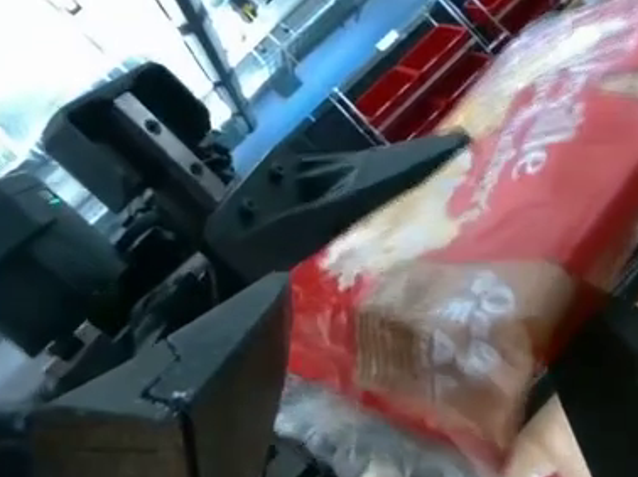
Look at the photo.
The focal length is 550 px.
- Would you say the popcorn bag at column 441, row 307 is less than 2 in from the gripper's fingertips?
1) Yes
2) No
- 1)
